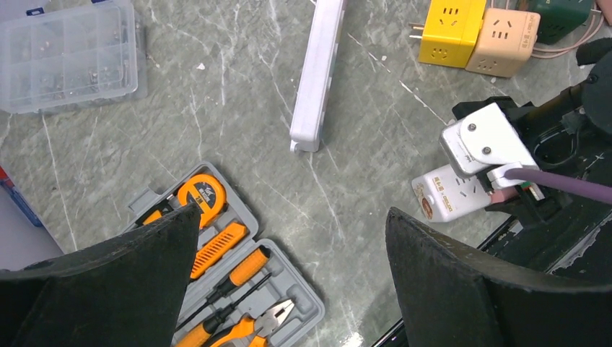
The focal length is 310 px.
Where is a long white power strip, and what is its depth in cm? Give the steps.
Pixel: (317, 70)
Endpoints: (302, 72), (331, 78)
Size in the image = √((331 - 302)² + (78 - 72)²) = 30 px
True size ≈ 3.4 cm
Distance from the camera = focal length · true size / size in the image = 310 · 3.4 / 30 = 35.1 cm
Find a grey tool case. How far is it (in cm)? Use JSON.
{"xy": [286, 285], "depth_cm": 39.1}
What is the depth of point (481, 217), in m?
0.383
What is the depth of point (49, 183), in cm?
45.9
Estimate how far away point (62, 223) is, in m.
0.449
